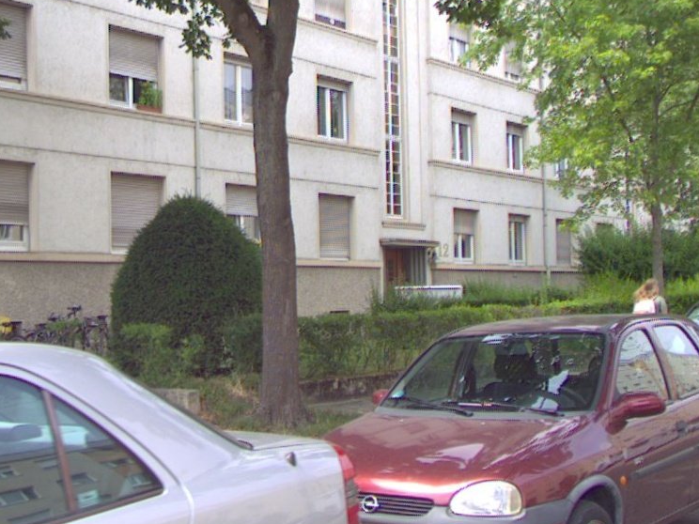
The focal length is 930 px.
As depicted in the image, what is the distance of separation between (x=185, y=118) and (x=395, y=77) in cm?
951

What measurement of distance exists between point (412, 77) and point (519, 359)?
22954 millimetres

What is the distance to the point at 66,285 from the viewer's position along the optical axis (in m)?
17.8

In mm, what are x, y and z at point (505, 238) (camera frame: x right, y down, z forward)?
(4901, -726, 32615)

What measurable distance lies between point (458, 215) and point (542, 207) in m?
5.28

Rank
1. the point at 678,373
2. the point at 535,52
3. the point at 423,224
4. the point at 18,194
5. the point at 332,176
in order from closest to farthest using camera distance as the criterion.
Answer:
1. the point at 678,373
2. the point at 18,194
3. the point at 535,52
4. the point at 332,176
5. the point at 423,224

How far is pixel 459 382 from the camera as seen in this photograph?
686cm

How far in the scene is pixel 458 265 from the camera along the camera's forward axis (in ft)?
99.1

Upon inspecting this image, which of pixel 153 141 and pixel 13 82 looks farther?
pixel 153 141

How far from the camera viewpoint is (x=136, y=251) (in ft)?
45.6

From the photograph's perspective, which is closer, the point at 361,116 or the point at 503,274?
the point at 361,116

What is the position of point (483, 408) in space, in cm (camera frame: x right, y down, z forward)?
(87, 96, 675)

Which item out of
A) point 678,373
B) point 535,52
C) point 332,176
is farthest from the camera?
point 332,176

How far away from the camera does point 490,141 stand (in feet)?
105

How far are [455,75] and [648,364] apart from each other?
24.8 metres

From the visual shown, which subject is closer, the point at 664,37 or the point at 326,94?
the point at 664,37

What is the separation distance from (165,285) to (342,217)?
41.6ft

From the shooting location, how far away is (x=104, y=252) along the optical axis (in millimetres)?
18543

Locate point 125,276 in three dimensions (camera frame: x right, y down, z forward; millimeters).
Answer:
(-3339, 207, 13794)

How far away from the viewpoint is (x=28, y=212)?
56.8 feet

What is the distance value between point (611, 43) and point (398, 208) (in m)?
9.16

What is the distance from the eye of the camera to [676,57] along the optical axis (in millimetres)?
18598

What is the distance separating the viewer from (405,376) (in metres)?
6.12
